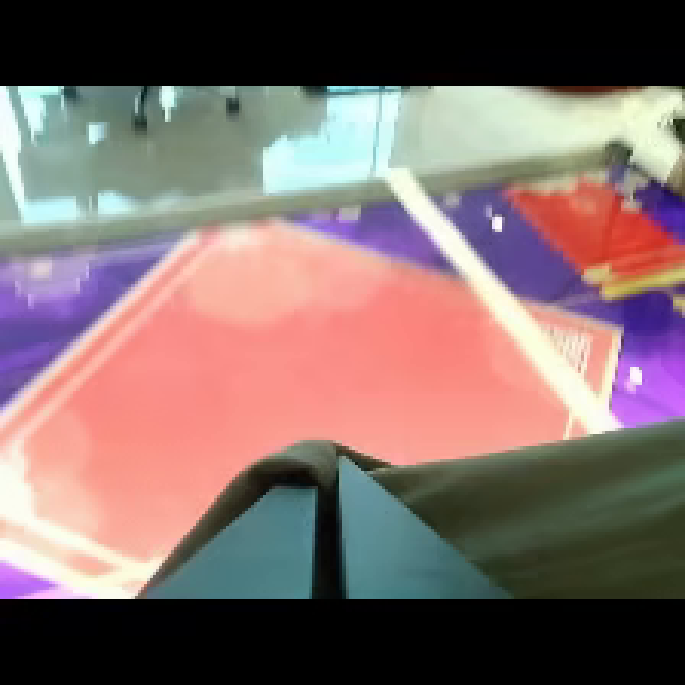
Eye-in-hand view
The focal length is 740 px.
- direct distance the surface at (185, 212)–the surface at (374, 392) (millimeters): 438
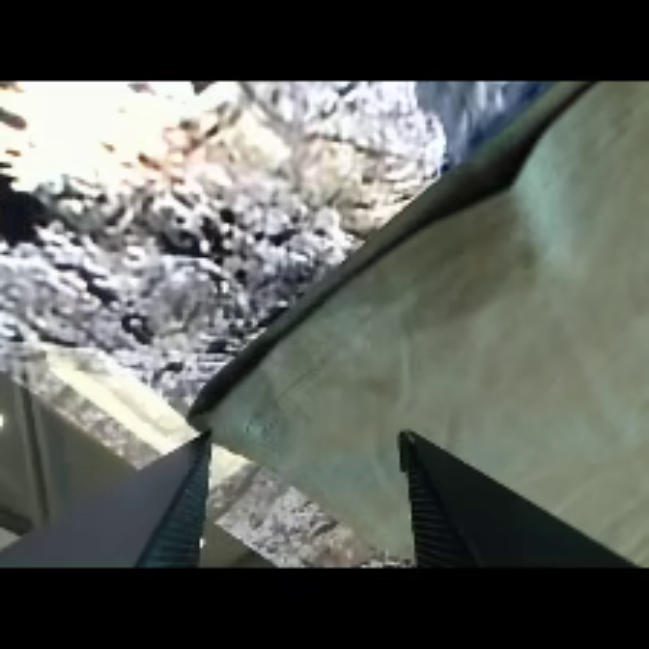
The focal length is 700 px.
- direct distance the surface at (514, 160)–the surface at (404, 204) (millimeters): 28
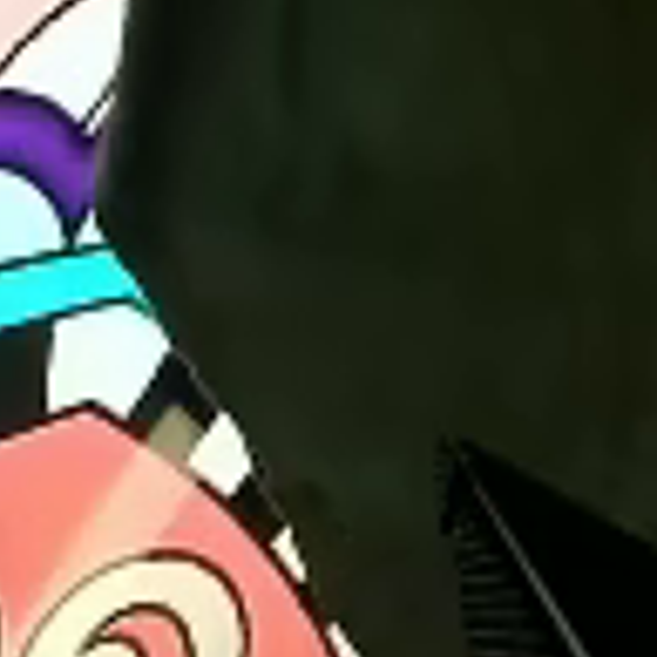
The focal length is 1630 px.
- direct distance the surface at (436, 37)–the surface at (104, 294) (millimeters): 66
